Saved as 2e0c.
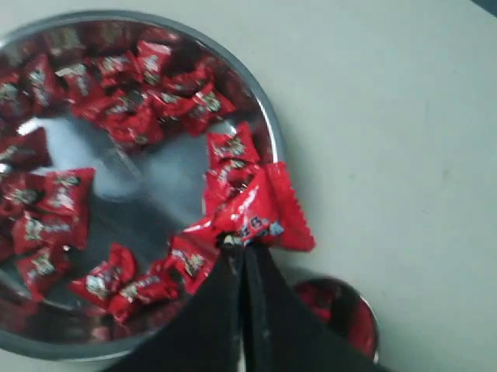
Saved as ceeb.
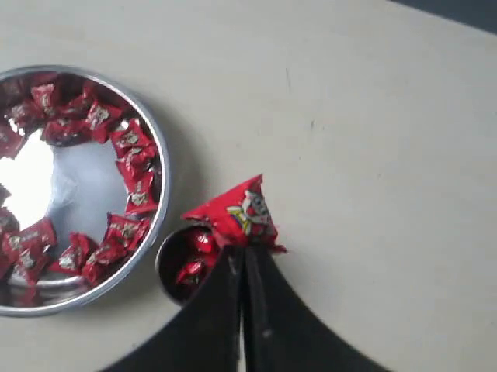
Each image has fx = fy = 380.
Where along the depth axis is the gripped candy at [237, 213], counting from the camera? Seen from the camera, the gripped candy at [237, 213] lies at a depth of 0.119 m.
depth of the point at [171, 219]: Measured from the camera, the point at [171, 219] is 0.378 m away.
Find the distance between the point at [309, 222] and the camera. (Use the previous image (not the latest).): The point at [309, 222] is at a depth of 0.291 m.
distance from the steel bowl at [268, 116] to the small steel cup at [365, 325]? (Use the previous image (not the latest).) distance from the steel bowl at [268, 116] to the small steel cup at [365, 325] is roughly 0.144 m
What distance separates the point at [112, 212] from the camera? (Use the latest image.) The photo places the point at [112, 212] at a depth of 0.375 m.
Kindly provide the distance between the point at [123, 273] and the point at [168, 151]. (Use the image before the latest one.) The point at [168, 151] lies at a distance from the point at [123, 273] of about 0.091 m.
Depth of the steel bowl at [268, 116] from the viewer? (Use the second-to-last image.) In camera coordinates, the steel bowl at [268, 116] has a depth of 0.268 m.
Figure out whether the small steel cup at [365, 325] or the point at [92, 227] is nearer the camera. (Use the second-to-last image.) Looking at the point at [92, 227] and the small steel cup at [365, 325], the camera sits closer to the small steel cup at [365, 325].
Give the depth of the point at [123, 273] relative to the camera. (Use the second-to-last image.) The range from the camera to the point at [123, 273] is 0.249 m.
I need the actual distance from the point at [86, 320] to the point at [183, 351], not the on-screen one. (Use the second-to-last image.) The distance separating the point at [86, 320] and the point at [183, 351] is roughly 0.208 m.
